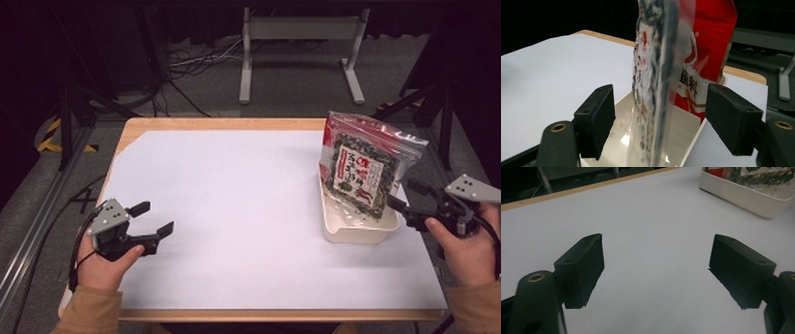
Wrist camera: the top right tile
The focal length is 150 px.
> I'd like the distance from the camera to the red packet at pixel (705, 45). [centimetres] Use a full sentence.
From the viewpoint of this photo, the red packet at pixel (705, 45) is 16.6 cm away.
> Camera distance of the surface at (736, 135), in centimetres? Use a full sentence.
From where the picture was taken, the surface at (736, 135) is about 7.0 cm away.
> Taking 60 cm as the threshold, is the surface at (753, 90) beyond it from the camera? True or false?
False
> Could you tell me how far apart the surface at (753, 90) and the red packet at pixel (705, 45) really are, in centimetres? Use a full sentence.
A straight line from the surface at (753, 90) to the red packet at pixel (705, 45) would be 27.1 cm long.
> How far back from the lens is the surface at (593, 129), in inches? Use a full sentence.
From the lens, the surface at (593, 129) is about 2.6 in away.
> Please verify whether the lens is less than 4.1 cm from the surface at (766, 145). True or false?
False
